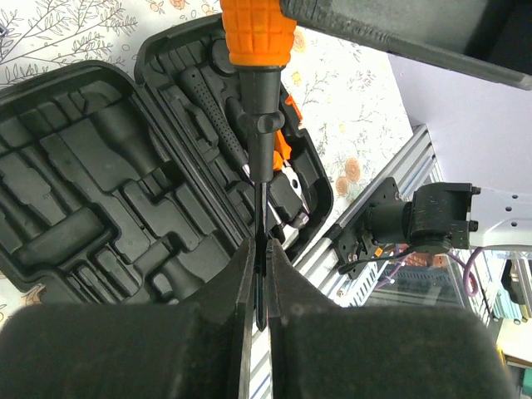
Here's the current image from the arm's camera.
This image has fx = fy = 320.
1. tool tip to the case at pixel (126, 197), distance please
14.7 cm away.
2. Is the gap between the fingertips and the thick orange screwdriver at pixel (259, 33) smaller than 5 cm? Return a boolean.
false
